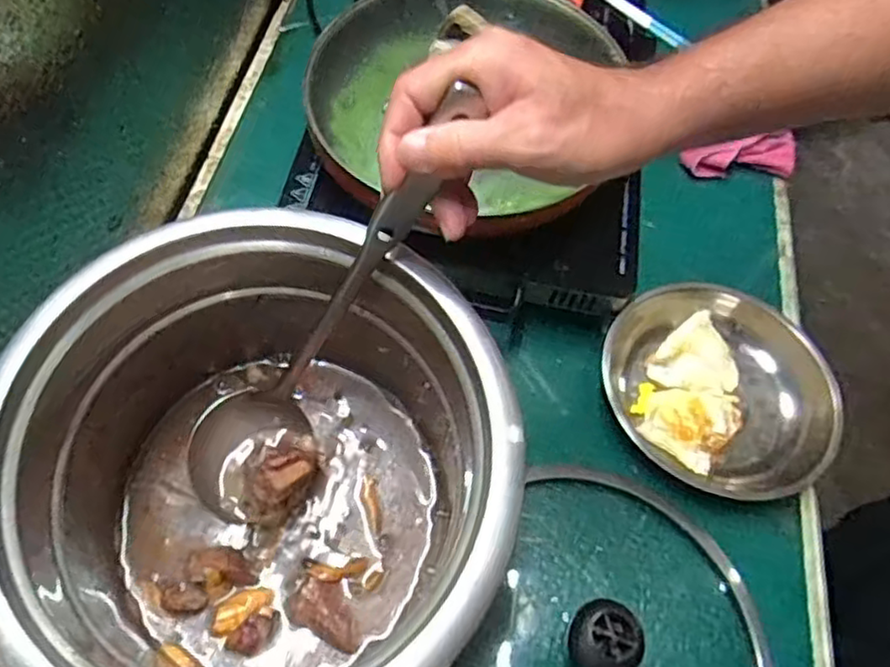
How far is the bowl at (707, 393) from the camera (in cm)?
54.4
